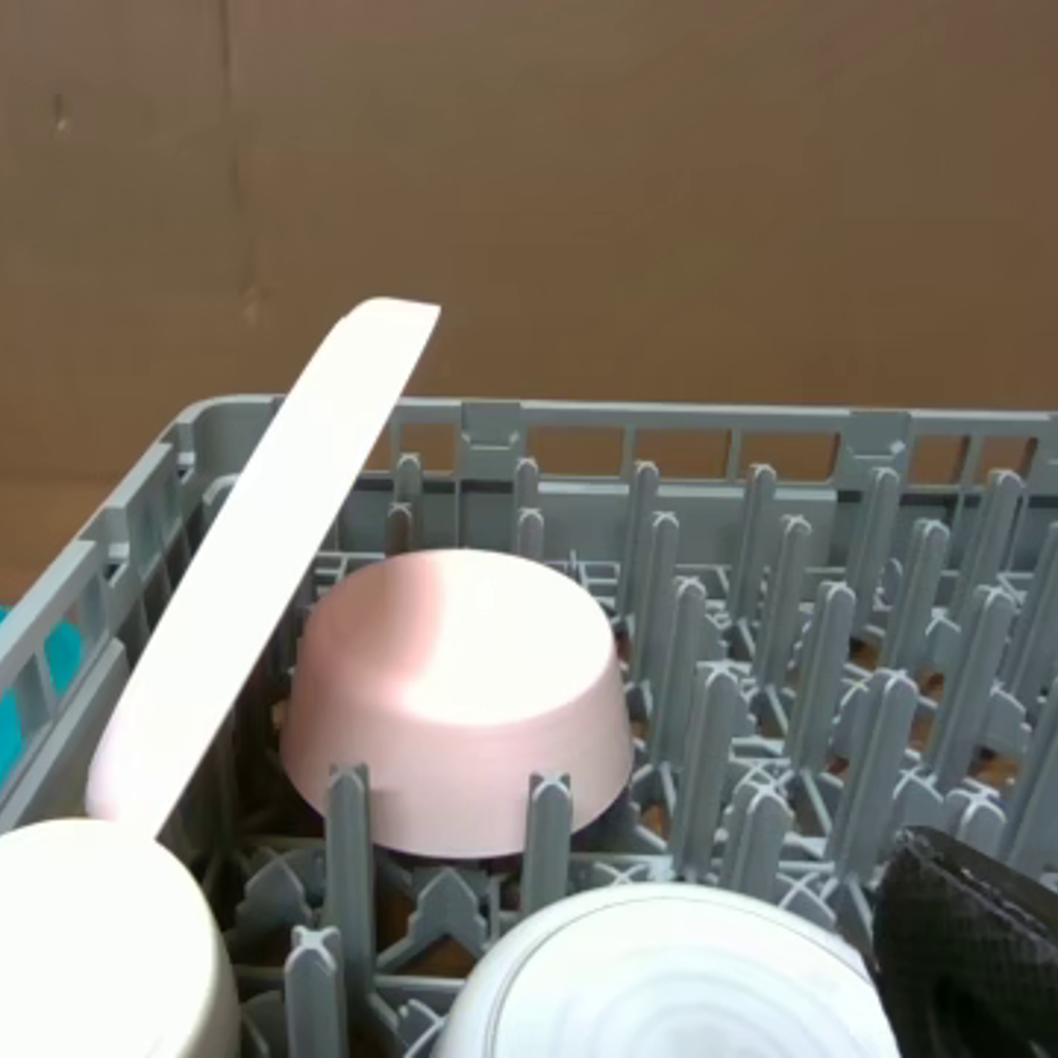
proximity winner the leaning plate vs the upturned pale pink bowl = the leaning plate
object width the upturned pale pink bowl = 10.5 centimetres
